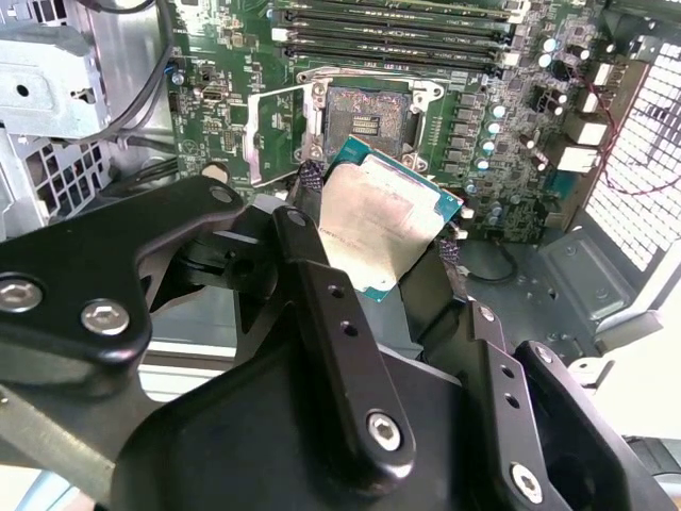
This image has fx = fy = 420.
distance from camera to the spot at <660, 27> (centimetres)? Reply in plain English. Relative to the camera, the spot at <660, 27> sits at a depth of 23.9 cm.
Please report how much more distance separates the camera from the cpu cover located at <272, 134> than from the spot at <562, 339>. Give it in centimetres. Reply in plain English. Subtracting the depth of the spot at <562, 339> from that of the cpu cover located at <272, 134> gives 5.3 cm.
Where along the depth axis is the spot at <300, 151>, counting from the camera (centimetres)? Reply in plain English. Along the camera's viewing axis, the spot at <300, 151> is 32.2 cm out.
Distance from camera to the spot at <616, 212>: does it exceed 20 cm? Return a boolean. true
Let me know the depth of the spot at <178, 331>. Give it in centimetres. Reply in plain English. The image puts the spot at <178, 331> at a depth of 24.1 cm.
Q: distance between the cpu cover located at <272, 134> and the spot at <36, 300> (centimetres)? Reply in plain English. From the cpu cover located at <272, 134> to the spot at <36, 300> it is 27.2 cm.
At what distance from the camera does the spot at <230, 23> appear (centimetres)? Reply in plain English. The estimated depth of the spot at <230, 23> from the camera is 27.3 cm.
